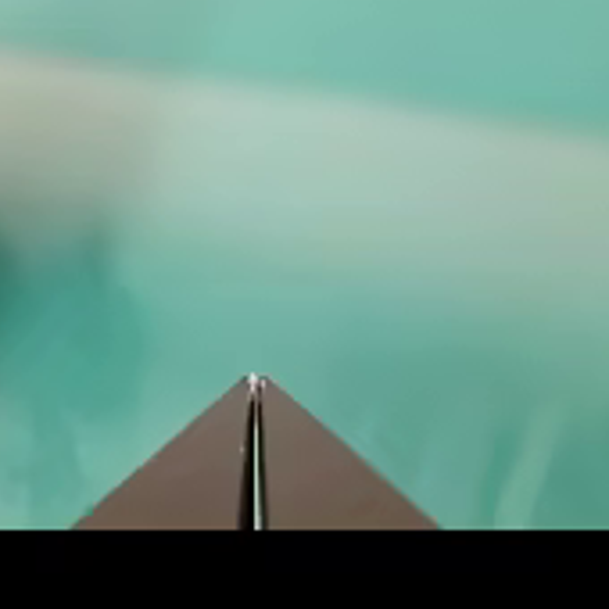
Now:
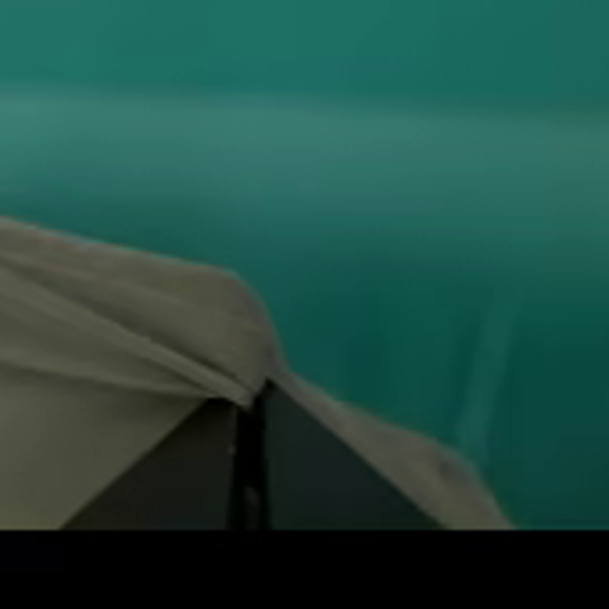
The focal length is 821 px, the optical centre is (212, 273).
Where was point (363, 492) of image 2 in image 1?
on the gripper
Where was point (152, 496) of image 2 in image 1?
on the gripper
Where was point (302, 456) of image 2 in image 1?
on the gripper
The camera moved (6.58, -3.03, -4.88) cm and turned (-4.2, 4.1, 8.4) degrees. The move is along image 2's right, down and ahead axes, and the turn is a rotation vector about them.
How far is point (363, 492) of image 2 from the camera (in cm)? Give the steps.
Match in image 1: it moves with the camera, so can't triangulate
Depth ≈ 11.3 cm
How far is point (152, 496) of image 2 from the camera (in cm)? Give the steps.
Match in image 1: it moves with the camera, so can't triangulate
Depth ≈ 11.3 cm
